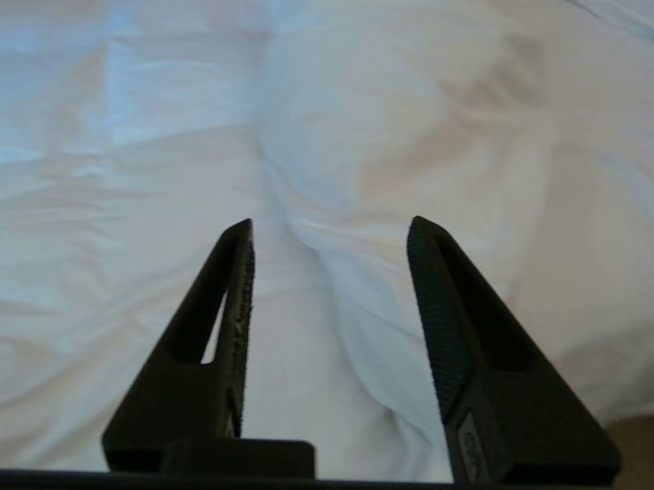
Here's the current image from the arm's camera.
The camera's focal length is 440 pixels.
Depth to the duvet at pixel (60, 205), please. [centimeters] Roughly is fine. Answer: Looks like 43 cm.
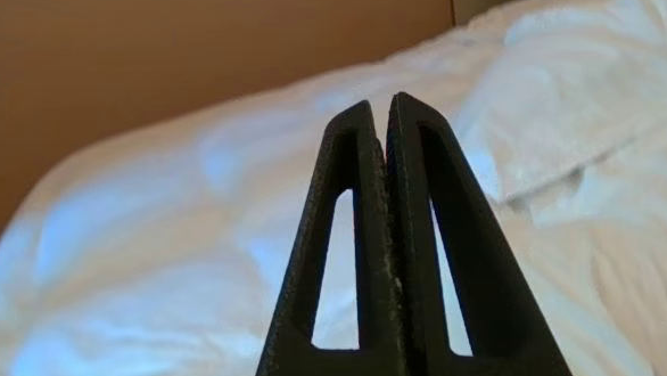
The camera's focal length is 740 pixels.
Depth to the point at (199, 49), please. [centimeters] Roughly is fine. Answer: Looks like 261 cm.
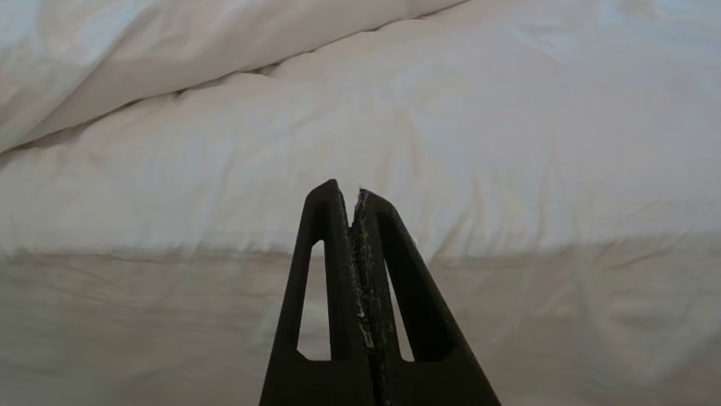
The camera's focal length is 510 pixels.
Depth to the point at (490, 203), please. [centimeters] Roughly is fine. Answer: Looks like 37 cm.
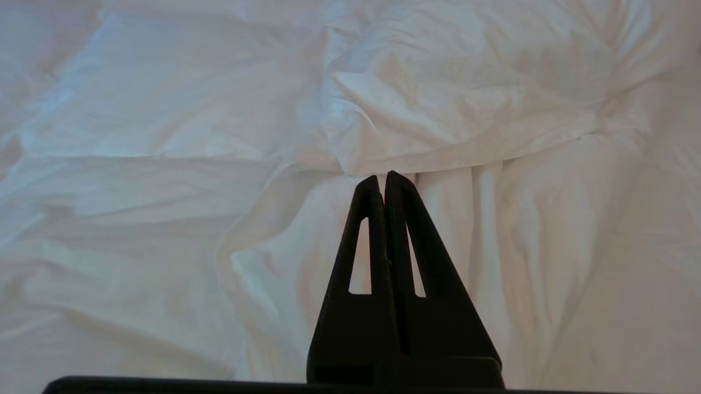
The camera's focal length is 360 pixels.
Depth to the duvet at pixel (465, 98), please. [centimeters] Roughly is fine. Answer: Looks like 44 cm.
